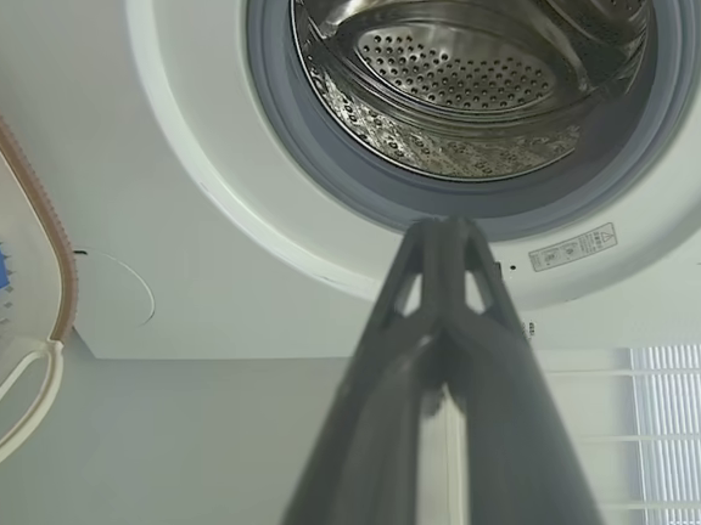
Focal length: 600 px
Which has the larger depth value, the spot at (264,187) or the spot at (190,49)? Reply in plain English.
The spot at (264,187) is the more distant one.

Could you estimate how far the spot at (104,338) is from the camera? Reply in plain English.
I'd estimate 71.8 centimeters.

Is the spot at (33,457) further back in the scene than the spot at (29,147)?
Yes.

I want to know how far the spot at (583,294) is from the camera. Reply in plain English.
Approximately 54.1 centimeters.

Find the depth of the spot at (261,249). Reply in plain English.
Roughly 58.0 centimeters.

